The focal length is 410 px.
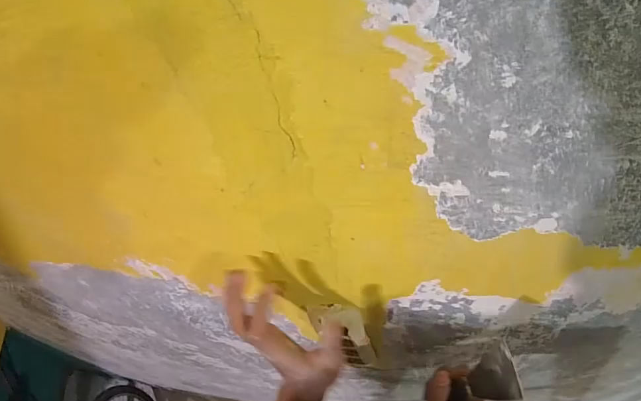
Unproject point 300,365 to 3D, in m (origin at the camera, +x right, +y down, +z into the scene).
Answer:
(-0.019, 0.144, 0.340)

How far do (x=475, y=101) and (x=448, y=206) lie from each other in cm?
9.1

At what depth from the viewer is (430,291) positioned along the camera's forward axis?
371mm

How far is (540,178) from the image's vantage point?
0.215 metres

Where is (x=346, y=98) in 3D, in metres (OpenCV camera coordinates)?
(0.012, -0.051, 0.199)

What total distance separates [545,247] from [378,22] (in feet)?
0.700

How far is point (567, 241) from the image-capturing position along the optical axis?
262 millimetres

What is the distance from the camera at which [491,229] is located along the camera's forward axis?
0.884 ft

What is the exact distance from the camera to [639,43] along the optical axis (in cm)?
12.7

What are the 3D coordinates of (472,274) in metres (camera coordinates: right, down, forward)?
(0.132, 0.062, 0.335)

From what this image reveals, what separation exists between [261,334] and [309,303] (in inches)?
4.65

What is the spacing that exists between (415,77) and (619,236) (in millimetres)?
197

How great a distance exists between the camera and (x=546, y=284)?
32.1 centimetres

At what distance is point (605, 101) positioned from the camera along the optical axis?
0.520 feet

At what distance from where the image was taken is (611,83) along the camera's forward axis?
0.489 ft

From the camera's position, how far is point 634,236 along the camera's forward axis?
23.4 centimetres
